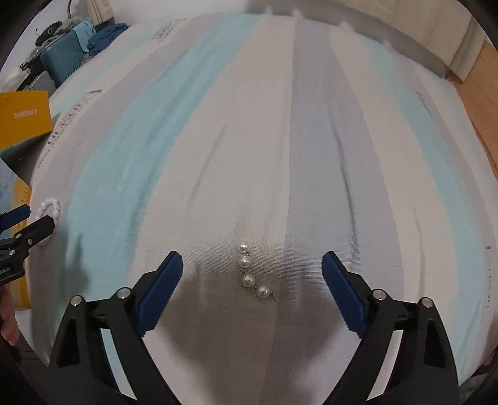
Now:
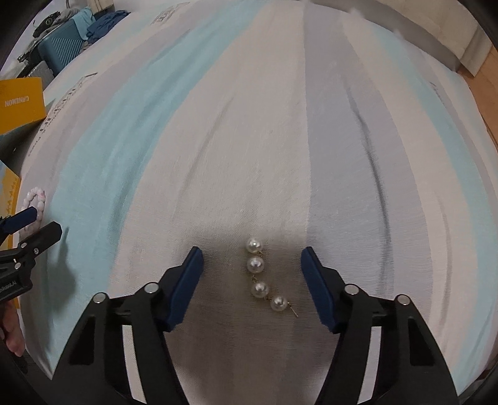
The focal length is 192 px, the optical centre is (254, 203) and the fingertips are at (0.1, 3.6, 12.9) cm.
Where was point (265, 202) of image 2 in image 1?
[252, 214]
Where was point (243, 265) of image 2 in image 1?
[235, 262]
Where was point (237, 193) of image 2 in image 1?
[231, 206]
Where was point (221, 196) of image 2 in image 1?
[219, 208]
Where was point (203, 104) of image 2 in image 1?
[203, 127]
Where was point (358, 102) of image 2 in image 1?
[338, 121]
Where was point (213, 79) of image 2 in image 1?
[212, 102]
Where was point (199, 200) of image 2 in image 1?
[201, 212]
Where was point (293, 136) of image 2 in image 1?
[277, 158]
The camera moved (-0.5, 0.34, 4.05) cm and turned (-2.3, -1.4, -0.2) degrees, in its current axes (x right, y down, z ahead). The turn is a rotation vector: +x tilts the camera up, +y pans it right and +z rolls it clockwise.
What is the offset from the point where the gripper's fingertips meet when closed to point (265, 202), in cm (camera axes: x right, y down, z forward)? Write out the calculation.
Same point in image 1: (252, 214)
Lens distortion: small
Corrected for the turn = (252, 214) rotated by (2.3, 1.4, 0.2) degrees = (257, 206)
Disparity in x = 257 − 265 = -8 px, too small to triangulate
Estimated depth ≈ 14.0 cm
Right of the camera = (x − centre x) × depth / focal length = (265 − 254) × 14.0 / 192 = 0.8 cm
Down from the camera = (y − centre y) × depth / focal length = (202 − 203) × 14.0 / 192 = -0.1 cm
Offset = (right, down, depth) − fingertips = (0.8, -0.1, 14.0) − (0.1, 3.6, 12.9) = (0.7, -3.7, 1.1) cm
Between the fingers? no
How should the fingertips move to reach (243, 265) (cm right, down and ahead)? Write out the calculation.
Same point in image 1: (235, 262)
Lens distortion: small
Corrected for the turn = (235, 262) rotated by (2.3, 1.4, 0.2) degrees = (240, 253)
Disparity in y = 253 − 265 = -12 px
Pixels from centre = 253 − 203 = 50 px
Depth = (focal length × move down − pixels from centre × move ahead) / disparity = (192 × 0.34 − 50 × 4.05) / (-12) = (65.28 − 202.5) / (-12) = -137.22 / (-12) = 11.4 cm
Right of the camera = (x − centre x) × depth / focal length = (243 − 254) × 11.4 / 192 = -0.7 cm
Down from the camera = (y − centre y) × depth / focal length = (265 − 203) × 11.4 / 192 = 3.7 cm
Offset = (right, down, depth) − fingertips = (-0.7, 3.7, 11.4) − (0.1, 3.6, 12.9) = (-0.8, 0.1, -1.5) cm
Between the fingers? yes
